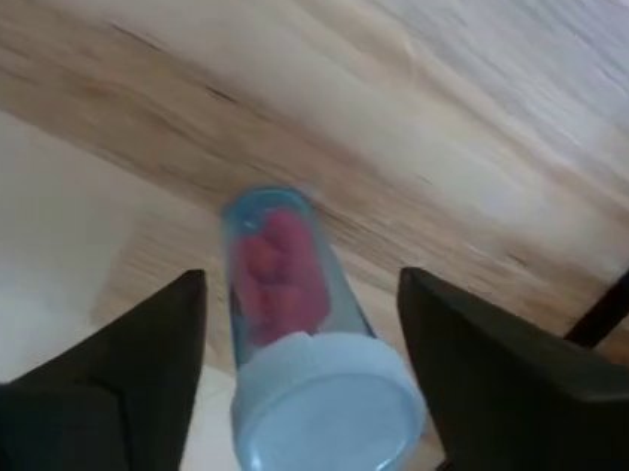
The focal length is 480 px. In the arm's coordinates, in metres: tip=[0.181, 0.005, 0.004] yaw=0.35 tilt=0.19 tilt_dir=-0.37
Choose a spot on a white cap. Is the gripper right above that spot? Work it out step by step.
White cap: at (328, 410)
Going straight down, the gripper lands at: (302, 291)
Error right in the image ≈ -0.005 m (measured in the arm's xy plane; from this camera angle, the point appears right of the landing spot)
Error up in the image ≈ 0.009 m (measured in the arm's xy plane; from this camera angle, the point appears below the landing spot)
Image right, in the arm's axes = (cos(yaw), sin(yaw)) = (cos(0.35), sin(0.35)) = (0.939, 0.343)
Image up, in the arm's axes = (-sin(yaw), cos(yaw)) = (-0.343, 0.939)
Move = error right × image right + error up × image up = -0.005 × (0.939, 0.343) + 0.009 × (-0.343, 0.939) = (-0.008, 0.007) m
New position = tip + move = (0.181, 0.005) + (-0.008, 0.007) = (0.173, 0.012) m
Distance to move = √((-0.008)² + 0.007²) = 0.011 m
Lined up (within 0.02 m)? 0.011 < 0.02, so yes
